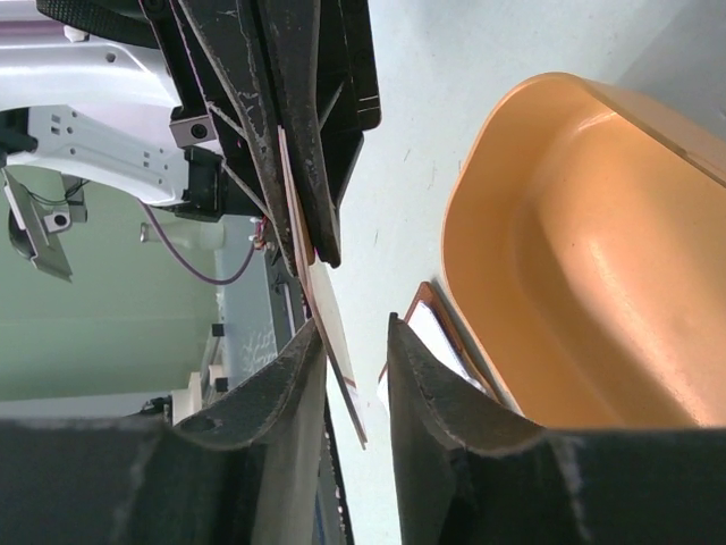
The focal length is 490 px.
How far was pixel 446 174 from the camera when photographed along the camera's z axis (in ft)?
0.98

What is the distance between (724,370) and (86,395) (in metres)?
2.29

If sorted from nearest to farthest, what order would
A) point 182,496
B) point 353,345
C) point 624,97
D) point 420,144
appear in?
point 182,496
point 624,97
point 420,144
point 353,345

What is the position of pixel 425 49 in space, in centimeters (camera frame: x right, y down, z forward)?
(4.2, -14.8, 32.3)

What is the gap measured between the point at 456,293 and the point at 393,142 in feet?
0.60

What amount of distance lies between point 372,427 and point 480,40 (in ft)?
0.92

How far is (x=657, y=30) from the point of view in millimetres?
176

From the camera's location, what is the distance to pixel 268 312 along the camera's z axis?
2.284 feet

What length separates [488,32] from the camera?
265 millimetres

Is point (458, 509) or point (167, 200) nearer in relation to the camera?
point (458, 509)

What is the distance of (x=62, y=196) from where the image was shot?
3.476 ft

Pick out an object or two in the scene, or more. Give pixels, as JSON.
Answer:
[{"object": "credit card", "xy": [328, 318]}]

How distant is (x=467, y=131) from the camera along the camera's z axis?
0.28 meters

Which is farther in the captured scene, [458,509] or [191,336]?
[191,336]

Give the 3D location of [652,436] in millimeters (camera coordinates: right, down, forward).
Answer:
(20, 11, 33)

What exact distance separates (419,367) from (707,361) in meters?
0.12

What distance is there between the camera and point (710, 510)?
0.098 feet

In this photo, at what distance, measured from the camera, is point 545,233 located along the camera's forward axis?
220 mm
